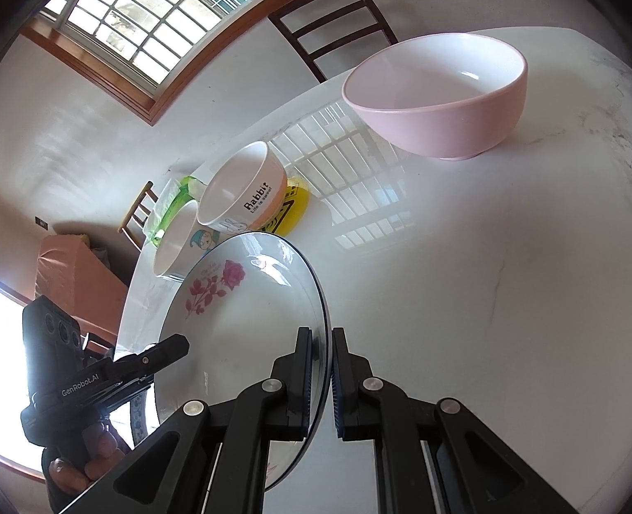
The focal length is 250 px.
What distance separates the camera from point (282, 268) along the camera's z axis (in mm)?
157

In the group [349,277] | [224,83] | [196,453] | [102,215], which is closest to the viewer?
[196,453]

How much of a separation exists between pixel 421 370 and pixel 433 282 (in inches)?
2.22

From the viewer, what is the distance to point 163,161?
1.17 m

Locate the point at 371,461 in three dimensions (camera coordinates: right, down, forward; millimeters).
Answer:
(34, 125, 116)

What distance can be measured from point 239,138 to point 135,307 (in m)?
0.47

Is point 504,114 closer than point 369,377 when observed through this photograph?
No

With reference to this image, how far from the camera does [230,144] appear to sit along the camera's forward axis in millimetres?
544

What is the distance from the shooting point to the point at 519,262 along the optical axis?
0.12m

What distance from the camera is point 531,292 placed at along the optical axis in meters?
0.11

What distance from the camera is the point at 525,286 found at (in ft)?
0.38

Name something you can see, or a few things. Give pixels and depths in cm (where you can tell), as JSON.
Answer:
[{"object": "rose plate", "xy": [245, 320], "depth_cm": 17.4}, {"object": "pink bowl", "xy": [442, 97]}]

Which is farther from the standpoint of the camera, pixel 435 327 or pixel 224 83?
pixel 224 83

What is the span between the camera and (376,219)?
0.20 meters

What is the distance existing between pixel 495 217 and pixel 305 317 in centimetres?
14.4

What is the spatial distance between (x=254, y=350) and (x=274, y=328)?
0.95 inches

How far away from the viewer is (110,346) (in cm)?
121.8

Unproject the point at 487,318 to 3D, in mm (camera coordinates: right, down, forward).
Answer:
(101, 34, 121)
